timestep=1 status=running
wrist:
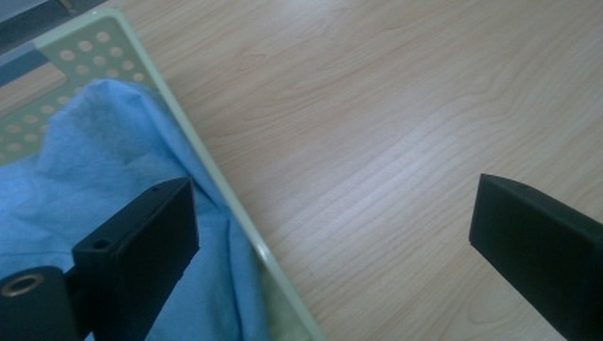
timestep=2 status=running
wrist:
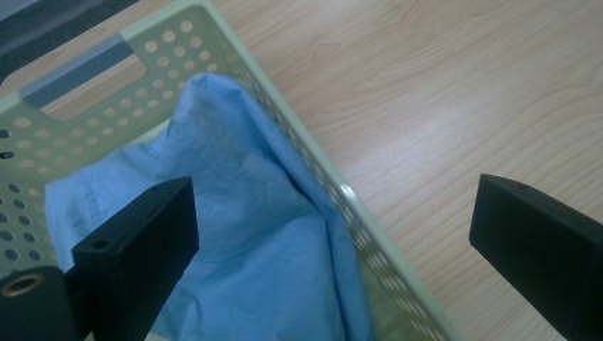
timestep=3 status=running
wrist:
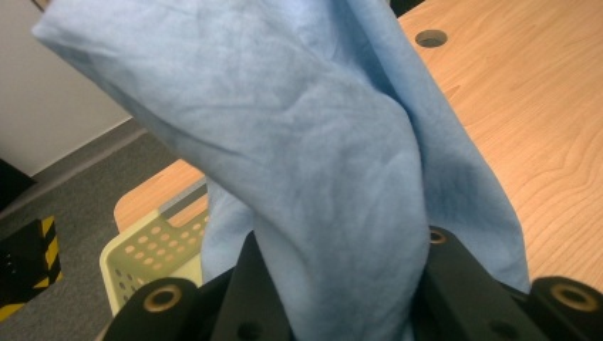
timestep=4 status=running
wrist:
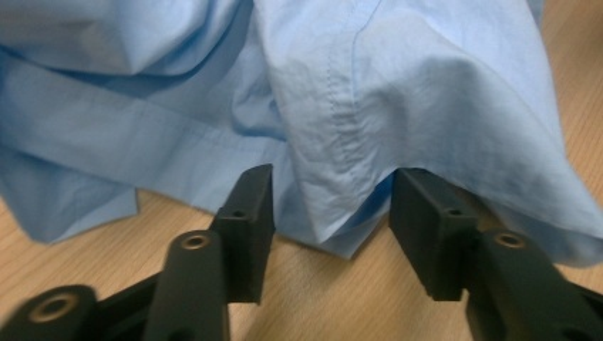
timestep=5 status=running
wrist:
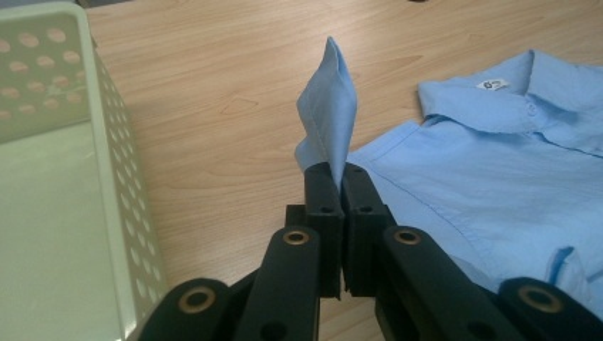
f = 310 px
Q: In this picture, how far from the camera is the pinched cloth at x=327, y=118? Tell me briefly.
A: The depth is 12.3 cm.
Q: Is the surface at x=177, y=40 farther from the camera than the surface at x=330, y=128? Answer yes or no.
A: Yes.
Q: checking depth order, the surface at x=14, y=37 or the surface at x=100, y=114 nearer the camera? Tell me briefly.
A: The surface at x=100, y=114 is closer to the camera.
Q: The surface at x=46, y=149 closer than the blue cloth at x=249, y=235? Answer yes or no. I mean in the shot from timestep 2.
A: No.
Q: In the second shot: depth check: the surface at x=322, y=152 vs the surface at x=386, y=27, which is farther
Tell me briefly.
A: the surface at x=386, y=27
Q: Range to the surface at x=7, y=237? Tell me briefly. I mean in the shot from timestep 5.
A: It's 19.5 cm away.
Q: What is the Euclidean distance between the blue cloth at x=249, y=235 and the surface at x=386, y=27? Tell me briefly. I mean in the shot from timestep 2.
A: Just about 23.5 cm.
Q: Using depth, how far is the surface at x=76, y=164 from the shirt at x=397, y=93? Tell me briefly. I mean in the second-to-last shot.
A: My estimate is 10.4 cm.
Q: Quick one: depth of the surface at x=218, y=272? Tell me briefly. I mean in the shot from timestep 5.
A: Depth: 18.9 cm.
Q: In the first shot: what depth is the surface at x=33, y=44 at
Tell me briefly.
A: I'd say 22.5 cm.
